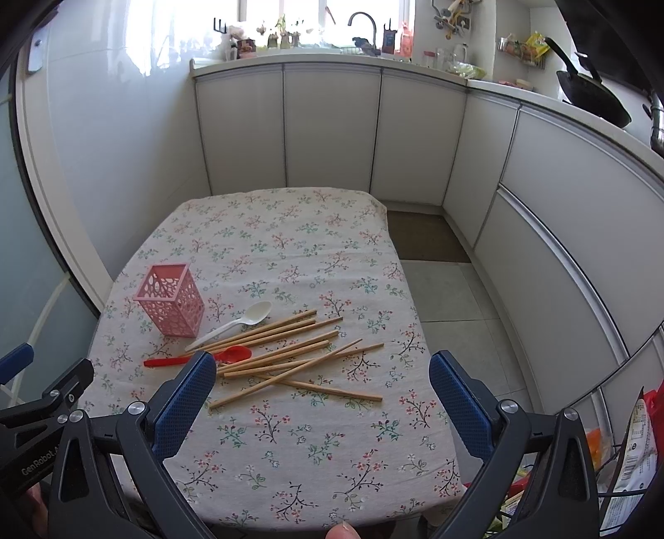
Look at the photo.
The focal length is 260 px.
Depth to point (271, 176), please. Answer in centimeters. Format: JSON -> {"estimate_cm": 112.4}
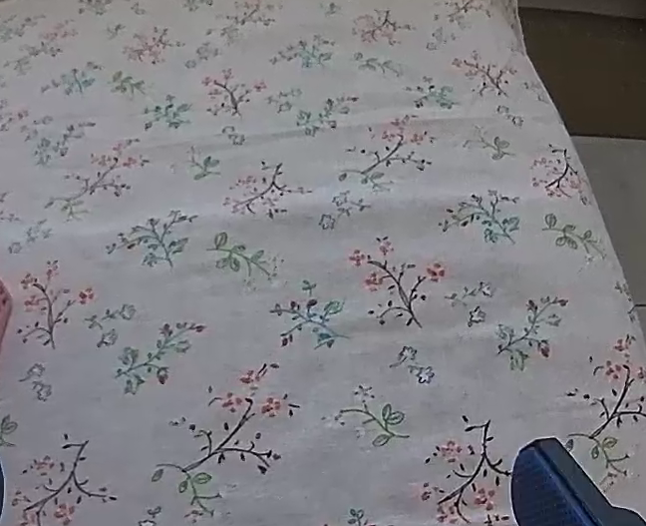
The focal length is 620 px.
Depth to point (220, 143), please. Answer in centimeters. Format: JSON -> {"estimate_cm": 42.3}
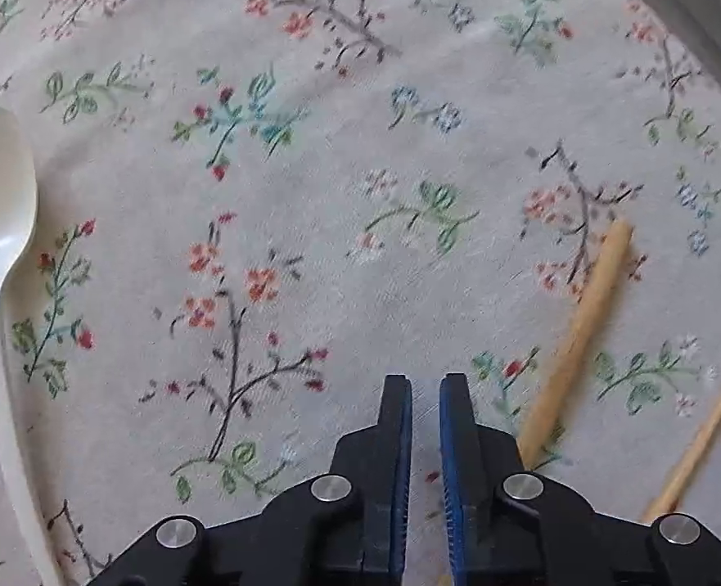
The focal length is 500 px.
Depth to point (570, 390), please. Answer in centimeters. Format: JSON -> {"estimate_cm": 14.6}
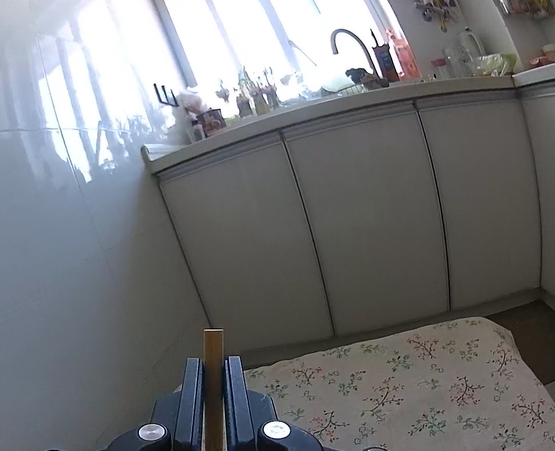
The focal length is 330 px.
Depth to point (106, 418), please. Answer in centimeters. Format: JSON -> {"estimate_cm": 47.5}
